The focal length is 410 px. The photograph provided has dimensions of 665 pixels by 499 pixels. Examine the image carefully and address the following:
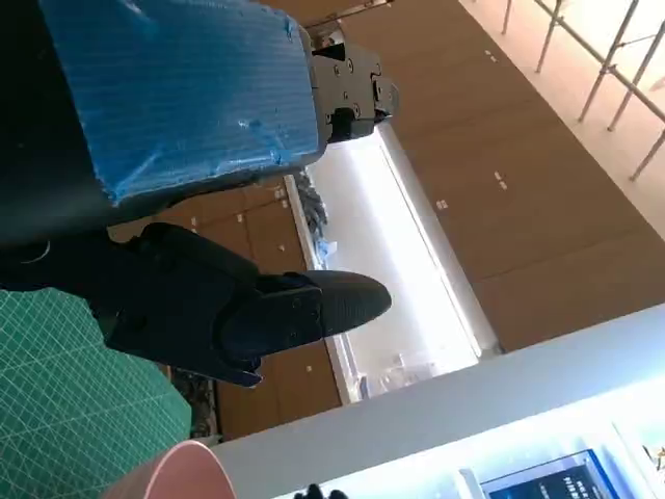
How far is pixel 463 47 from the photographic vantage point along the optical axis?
2.73m

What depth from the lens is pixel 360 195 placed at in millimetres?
2700

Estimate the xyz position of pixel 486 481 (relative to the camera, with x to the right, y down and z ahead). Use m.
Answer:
(0.369, 0.545, 0.958)

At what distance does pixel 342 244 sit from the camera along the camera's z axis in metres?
2.53

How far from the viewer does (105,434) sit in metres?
0.39

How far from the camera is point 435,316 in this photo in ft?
7.14

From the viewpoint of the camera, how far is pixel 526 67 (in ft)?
10.31

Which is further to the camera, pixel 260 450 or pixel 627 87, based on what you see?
pixel 627 87

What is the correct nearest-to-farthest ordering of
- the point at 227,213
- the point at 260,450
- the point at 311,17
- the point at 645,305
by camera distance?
the point at 260,450, the point at 645,305, the point at 227,213, the point at 311,17

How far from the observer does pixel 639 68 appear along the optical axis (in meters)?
2.69

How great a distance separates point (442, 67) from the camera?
2684 mm

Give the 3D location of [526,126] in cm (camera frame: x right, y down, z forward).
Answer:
(110.6, -71.4, 229.6)

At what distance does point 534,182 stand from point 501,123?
45.6 cm

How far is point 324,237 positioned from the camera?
2586mm

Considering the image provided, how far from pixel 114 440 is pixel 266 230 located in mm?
1899

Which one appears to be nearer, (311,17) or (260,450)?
(260,450)

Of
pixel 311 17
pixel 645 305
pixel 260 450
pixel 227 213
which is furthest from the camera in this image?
pixel 311 17

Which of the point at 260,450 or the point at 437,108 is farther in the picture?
the point at 437,108

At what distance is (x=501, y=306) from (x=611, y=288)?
1.537 feet

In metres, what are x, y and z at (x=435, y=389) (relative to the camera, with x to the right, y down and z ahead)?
(0.248, 0.325, 0.962)

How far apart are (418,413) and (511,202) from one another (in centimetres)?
149.6

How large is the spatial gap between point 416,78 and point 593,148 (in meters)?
1.29

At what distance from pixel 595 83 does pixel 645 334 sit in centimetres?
256.8
